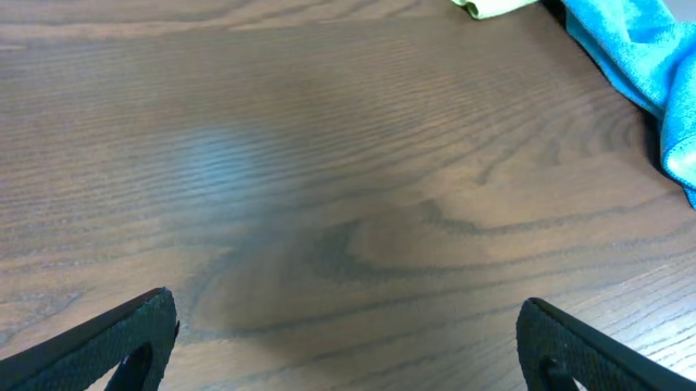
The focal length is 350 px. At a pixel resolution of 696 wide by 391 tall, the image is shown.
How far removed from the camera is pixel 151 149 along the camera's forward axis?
225 millimetres

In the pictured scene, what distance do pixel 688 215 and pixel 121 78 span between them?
452 mm

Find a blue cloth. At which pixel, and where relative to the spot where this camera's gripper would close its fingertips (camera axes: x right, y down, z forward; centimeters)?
[642, 64], offset (26.8, -15.2, 22.0)

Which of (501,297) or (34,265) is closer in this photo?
(34,265)

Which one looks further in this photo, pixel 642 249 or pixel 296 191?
pixel 642 249

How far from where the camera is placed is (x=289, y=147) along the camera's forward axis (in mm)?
245

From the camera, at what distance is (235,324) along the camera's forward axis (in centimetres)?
19.2

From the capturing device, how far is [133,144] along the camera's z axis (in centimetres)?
22.4

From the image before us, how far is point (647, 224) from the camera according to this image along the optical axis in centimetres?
27.6

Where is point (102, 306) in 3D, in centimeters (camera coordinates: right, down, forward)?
(-12.7, 5.9, 18.3)

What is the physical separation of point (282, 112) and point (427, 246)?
0.455 feet

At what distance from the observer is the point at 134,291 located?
0.189 meters

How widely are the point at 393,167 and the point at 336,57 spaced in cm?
10.8

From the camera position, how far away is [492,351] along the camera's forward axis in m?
0.212

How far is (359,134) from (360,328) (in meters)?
0.134

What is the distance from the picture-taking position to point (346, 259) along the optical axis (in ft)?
0.718

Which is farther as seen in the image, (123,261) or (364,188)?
(364,188)

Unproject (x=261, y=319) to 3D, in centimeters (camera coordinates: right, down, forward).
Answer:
(-4.6, 7.0, 19.5)
